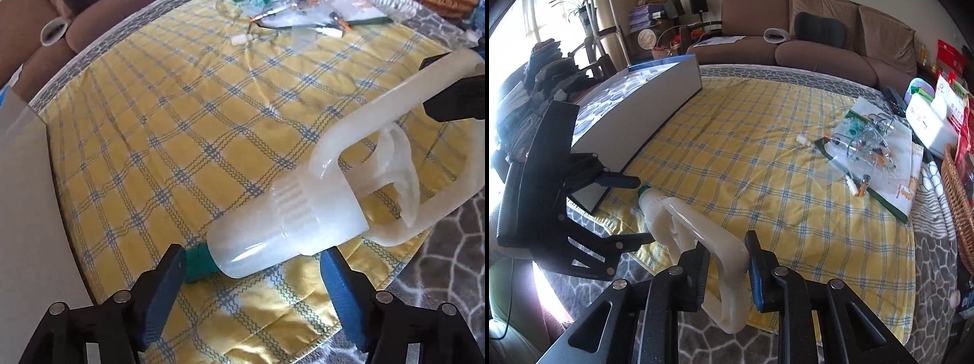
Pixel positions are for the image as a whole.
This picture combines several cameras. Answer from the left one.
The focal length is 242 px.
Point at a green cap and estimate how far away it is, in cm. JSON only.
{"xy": [199, 264], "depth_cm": 12.7}
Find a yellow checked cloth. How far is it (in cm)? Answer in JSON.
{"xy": [215, 123], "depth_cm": 19.8}
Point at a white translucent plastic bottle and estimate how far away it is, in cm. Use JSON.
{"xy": [285, 225], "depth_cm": 9.8}
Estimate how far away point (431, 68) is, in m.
0.070
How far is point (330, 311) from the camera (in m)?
0.119
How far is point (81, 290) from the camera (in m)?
0.136
